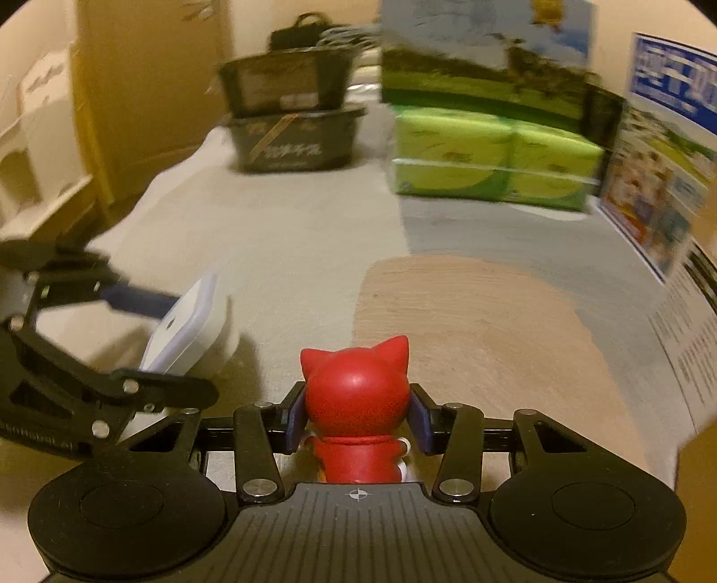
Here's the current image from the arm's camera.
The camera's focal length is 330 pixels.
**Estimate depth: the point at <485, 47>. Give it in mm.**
273

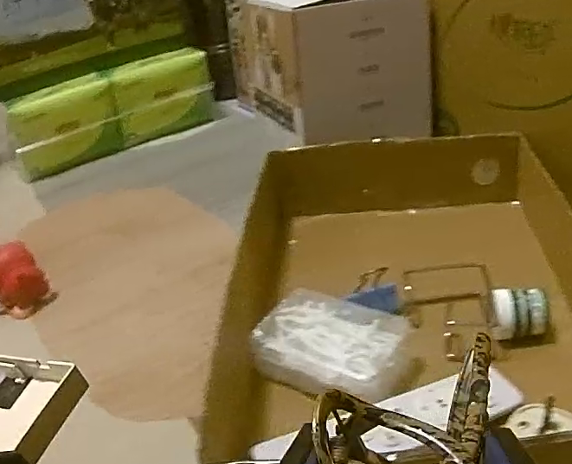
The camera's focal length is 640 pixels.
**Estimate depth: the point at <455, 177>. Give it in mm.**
527

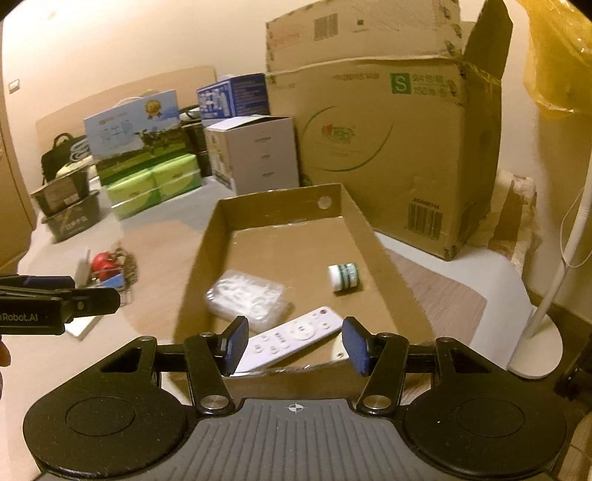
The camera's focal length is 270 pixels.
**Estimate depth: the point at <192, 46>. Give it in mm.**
1438

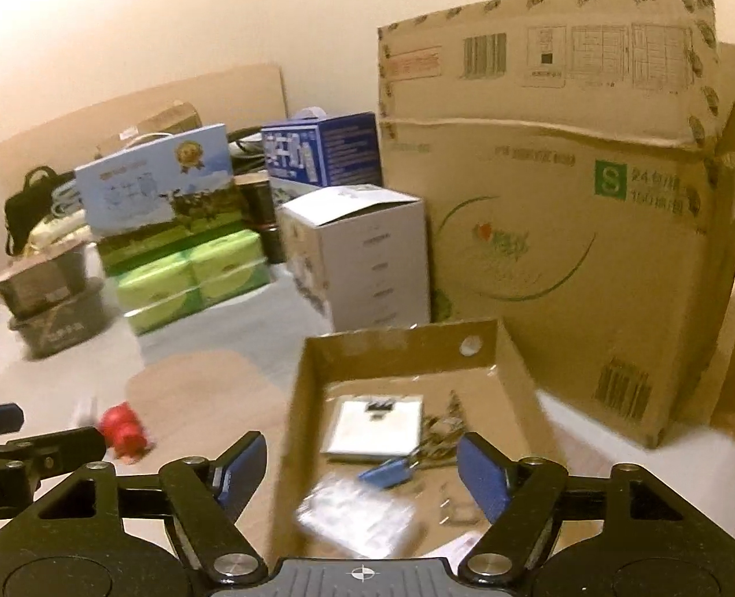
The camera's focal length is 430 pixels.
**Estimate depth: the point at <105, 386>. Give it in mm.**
527

